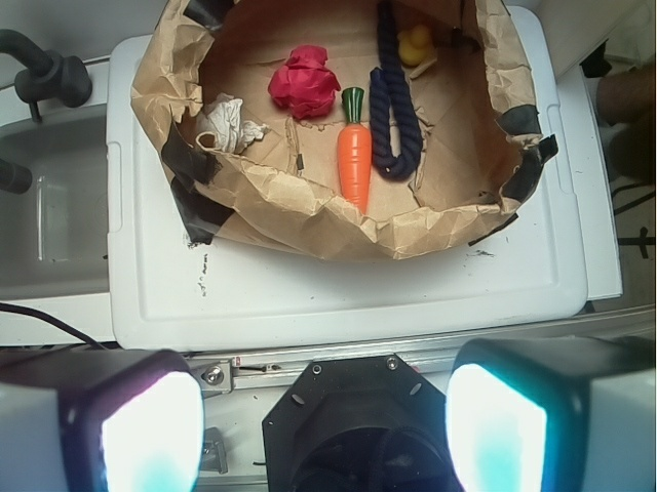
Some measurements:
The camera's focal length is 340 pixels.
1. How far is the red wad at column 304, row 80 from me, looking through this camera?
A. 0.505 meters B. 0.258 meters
B
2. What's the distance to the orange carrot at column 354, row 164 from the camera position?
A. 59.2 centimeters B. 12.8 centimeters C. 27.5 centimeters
C
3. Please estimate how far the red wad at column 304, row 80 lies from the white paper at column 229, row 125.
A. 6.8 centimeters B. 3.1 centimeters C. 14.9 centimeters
A
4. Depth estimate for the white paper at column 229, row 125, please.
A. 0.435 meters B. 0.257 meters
B
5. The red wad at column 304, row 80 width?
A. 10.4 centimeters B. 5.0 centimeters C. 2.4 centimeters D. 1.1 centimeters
B
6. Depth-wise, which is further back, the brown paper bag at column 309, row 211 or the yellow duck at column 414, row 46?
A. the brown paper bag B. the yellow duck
B
